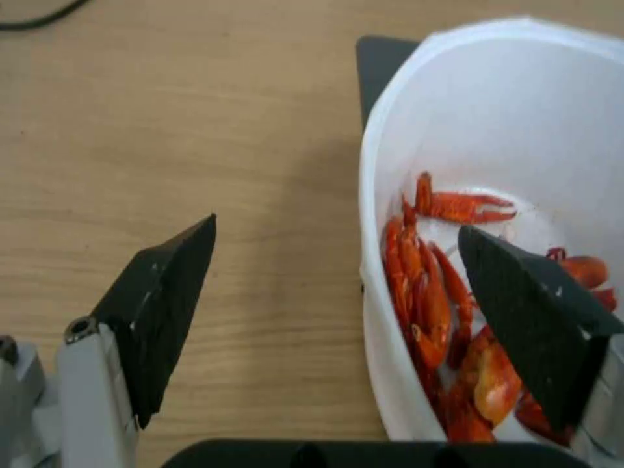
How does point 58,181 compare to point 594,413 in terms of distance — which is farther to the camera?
point 58,181

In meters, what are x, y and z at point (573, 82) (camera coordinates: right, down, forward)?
(0.155, -0.068, 0.186)

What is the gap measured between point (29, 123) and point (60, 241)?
0.100 metres

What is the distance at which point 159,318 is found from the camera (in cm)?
8.9

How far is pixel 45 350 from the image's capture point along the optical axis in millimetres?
186

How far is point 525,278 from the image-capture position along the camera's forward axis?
9.3 cm

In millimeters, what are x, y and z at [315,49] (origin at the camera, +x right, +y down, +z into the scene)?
(4, -145, 328)

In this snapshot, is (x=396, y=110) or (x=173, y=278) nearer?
(x=173, y=278)

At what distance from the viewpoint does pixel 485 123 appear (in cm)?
19.6

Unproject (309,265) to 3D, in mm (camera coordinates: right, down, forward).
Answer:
(-2, 16, 222)

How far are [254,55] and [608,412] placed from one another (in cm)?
32.1

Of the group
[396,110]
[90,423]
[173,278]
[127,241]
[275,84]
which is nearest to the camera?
[90,423]

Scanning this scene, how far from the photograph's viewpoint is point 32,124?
0.841 ft

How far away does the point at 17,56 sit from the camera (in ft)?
0.944

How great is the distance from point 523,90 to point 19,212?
341mm

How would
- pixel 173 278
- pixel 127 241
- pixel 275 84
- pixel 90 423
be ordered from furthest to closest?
pixel 275 84, pixel 127 241, pixel 173 278, pixel 90 423

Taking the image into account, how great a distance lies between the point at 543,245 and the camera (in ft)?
0.691

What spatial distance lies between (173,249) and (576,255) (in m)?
0.239

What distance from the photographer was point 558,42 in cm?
18.0

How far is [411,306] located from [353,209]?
8.0 cm

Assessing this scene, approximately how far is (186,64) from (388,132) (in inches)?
9.17

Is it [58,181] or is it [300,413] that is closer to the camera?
[300,413]

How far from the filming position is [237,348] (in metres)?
0.195
